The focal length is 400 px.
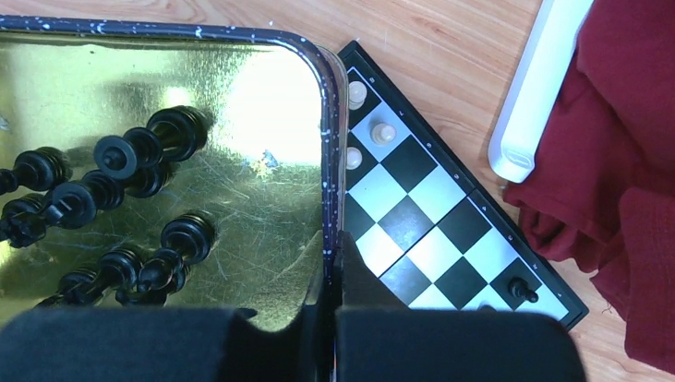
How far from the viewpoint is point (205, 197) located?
149 mm

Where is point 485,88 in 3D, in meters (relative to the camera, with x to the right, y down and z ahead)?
(0.116, -0.081, 0.306)

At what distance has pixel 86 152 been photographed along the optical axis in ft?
0.482

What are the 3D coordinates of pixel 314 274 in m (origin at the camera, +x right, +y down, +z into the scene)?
(-0.006, 0.021, 0.101)

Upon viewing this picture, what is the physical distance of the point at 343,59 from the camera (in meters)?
0.283

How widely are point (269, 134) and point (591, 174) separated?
22.7cm

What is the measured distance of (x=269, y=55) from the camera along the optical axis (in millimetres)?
130

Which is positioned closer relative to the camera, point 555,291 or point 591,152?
point 591,152

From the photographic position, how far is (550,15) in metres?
0.284

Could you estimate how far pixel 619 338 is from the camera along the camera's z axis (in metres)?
0.331

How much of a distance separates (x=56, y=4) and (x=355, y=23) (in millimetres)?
214

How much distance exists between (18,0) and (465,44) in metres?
0.325

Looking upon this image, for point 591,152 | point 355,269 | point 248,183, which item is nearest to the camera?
point 355,269

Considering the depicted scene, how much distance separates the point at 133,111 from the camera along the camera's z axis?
0.140m

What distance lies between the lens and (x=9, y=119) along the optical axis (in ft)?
0.475

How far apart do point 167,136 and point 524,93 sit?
254mm

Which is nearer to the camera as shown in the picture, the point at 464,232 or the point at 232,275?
the point at 232,275

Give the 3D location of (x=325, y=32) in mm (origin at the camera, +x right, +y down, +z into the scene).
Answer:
(-9, -119, 297)

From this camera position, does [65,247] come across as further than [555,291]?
No

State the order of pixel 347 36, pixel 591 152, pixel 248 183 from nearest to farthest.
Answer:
pixel 248 183 → pixel 591 152 → pixel 347 36

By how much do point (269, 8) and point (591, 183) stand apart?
0.257m

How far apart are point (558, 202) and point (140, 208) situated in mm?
251

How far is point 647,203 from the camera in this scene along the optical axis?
0.202 metres
